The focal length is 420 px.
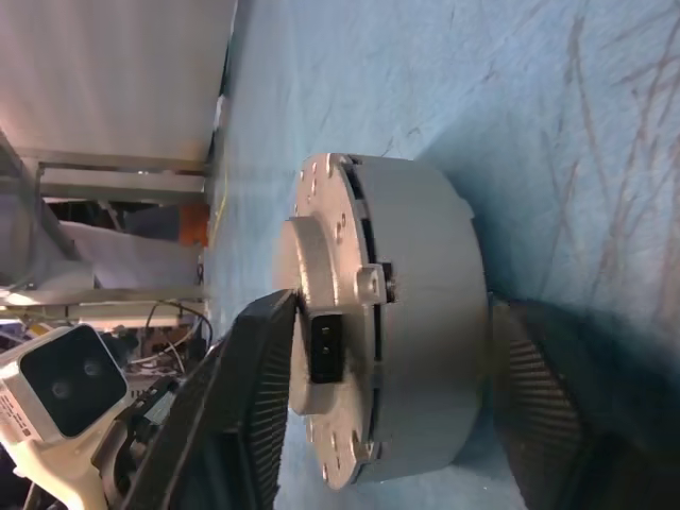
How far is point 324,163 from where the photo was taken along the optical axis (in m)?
0.11

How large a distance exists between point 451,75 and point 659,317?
0.278 feet

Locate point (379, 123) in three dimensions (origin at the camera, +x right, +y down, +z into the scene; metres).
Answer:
(0.018, -0.052, 0.165)

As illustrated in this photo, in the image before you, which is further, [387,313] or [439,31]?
[439,31]

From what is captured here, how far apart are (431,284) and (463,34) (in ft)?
0.24

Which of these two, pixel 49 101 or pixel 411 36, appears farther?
pixel 49 101

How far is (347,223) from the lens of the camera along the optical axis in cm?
9.4

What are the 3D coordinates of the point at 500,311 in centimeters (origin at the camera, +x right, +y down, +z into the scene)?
(3.4, 1.2, 8.7)

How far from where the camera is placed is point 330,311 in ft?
0.32

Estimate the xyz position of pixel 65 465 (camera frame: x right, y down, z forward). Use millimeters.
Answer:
(-114, 89, 175)

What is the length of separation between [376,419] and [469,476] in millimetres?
37

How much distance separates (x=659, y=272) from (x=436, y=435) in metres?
0.06

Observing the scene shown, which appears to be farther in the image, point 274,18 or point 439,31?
point 274,18

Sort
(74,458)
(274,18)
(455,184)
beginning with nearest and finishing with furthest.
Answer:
1. (455,184)
2. (74,458)
3. (274,18)

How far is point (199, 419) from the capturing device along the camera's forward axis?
0.06 m

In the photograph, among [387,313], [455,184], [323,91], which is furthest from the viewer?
[323,91]

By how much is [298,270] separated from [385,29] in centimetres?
11.1

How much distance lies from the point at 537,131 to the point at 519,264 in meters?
0.03

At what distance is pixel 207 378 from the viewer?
0.07 m

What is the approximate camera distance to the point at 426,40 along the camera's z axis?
0.14m

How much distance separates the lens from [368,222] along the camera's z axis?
3.70 inches

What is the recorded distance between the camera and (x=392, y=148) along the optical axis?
15.7 centimetres

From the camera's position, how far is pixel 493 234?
10.2cm
